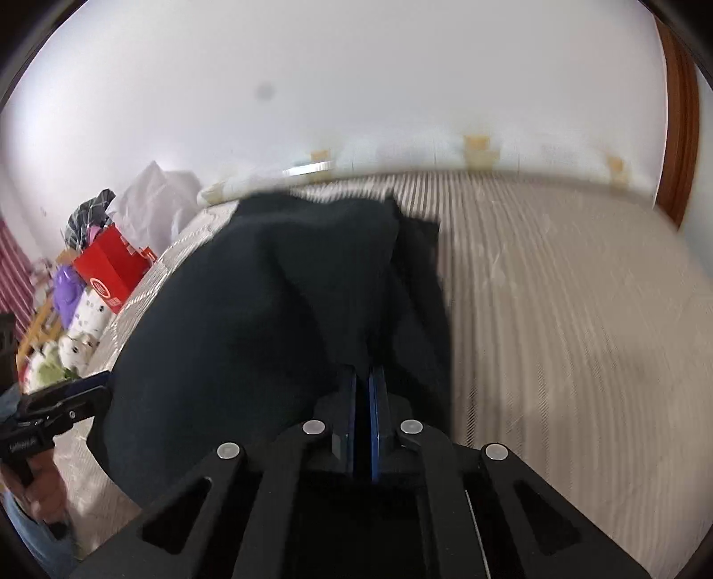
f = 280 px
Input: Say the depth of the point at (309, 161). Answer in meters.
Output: 0.414 m, roughly.
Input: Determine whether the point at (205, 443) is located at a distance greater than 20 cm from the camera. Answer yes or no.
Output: no
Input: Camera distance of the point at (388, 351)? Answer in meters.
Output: Its depth is about 0.136 m.
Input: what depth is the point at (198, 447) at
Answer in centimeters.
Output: Roughly 11.6 cm.
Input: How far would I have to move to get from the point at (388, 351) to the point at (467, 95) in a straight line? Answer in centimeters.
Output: The distance is about 40.5 cm.
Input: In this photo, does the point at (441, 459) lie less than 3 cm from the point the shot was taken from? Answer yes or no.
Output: no
